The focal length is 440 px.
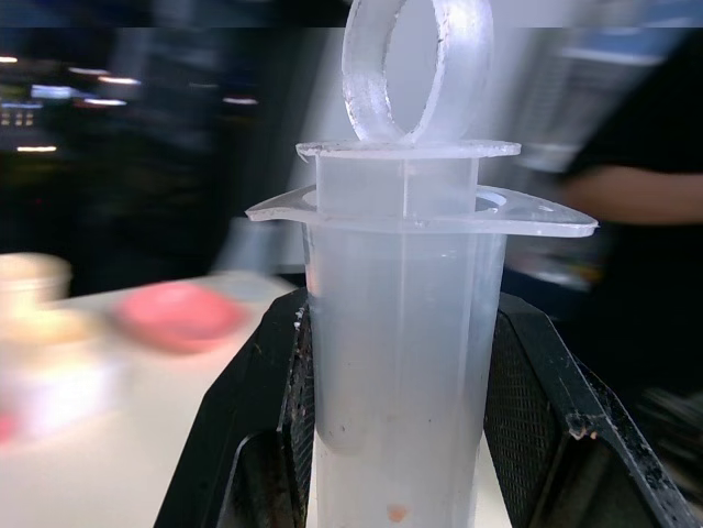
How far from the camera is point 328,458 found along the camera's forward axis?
8.8cm

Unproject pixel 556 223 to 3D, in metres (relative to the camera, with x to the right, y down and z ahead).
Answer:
(0.034, -0.007, 0.073)

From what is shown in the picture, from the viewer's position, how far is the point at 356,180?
70mm

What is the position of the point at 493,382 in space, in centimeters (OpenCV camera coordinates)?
(2.7, 2.2, 8.2)

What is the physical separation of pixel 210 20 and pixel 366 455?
102.2 centimetres

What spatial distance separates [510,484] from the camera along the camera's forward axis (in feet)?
0.234

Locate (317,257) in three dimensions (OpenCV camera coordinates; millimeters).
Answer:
(-6, -2, 77)

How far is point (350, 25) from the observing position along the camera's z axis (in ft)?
0.238

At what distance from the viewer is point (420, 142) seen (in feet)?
0.237

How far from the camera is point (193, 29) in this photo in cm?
97.0

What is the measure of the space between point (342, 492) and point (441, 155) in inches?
2.72

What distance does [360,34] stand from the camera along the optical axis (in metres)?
0.072

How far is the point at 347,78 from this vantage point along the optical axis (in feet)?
0.239

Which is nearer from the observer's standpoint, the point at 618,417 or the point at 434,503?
the point at 618,417

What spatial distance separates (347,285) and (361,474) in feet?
0.129

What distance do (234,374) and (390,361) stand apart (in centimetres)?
2.6

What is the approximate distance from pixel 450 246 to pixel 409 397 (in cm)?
2.8

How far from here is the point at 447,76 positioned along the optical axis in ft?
0.219
